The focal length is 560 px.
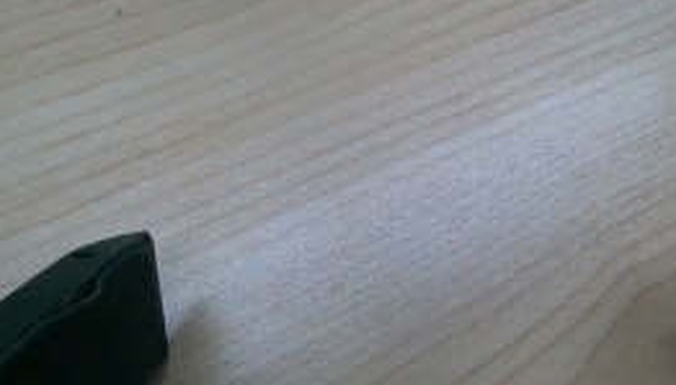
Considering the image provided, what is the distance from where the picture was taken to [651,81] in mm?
122

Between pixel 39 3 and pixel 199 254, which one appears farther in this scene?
pixel 39 3

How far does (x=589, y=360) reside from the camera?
94mm

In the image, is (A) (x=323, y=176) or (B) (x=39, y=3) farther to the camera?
(B) (x=39, y=3)

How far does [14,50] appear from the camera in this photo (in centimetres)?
13.5

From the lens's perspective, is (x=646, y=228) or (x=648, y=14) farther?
(x=648, y=14)

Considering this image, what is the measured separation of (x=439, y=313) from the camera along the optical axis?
3.94 inches

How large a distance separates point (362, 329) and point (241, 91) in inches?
2.34

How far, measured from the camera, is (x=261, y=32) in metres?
0.13

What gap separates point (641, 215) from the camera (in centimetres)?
10.7

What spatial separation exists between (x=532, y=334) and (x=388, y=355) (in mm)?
26

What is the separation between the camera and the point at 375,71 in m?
0.13

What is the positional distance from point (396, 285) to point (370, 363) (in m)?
0.01

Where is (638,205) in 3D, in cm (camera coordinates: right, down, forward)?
(6.1, 0.3, 10.8)

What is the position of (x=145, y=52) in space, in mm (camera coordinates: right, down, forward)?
(-44, -32, 133)

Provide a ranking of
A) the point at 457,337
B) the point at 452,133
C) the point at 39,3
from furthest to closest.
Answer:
the point at 39,3
the point at 452,133
the point at 457,337

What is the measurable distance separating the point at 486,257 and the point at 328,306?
0.03 meters

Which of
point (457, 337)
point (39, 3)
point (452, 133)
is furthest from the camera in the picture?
point (39, 3)

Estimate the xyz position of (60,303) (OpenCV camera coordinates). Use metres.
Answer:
(-0.032, 0.013, 0.067)

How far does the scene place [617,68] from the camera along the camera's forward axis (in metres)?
0.12

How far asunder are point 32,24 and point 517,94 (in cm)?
11.4

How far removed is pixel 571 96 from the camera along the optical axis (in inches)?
4.78

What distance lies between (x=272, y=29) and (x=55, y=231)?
6.4 centimetres
